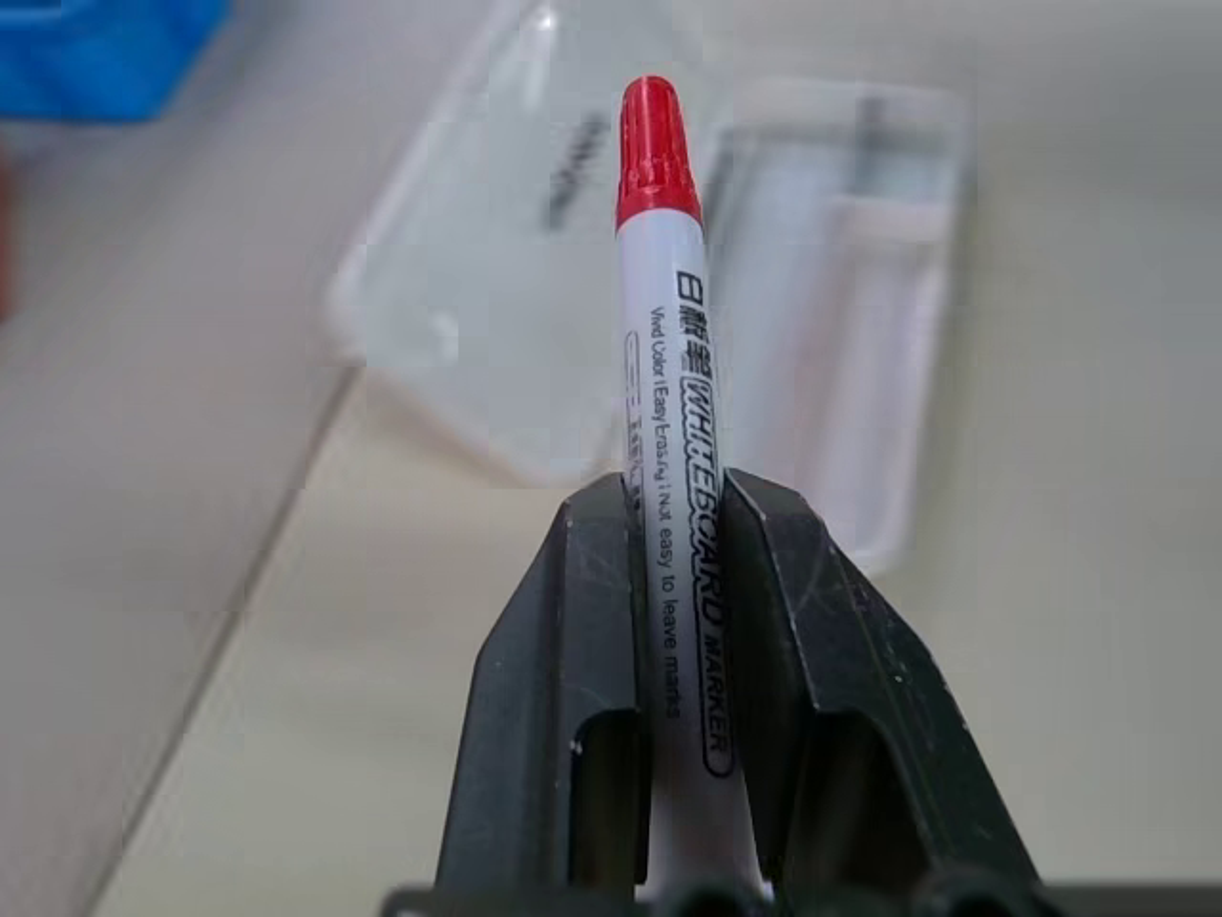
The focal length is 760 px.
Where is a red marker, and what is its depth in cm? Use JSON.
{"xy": [701, 839], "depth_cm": 7.4}
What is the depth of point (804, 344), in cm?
24.7
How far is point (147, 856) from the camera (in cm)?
20.3
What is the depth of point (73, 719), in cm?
22.4
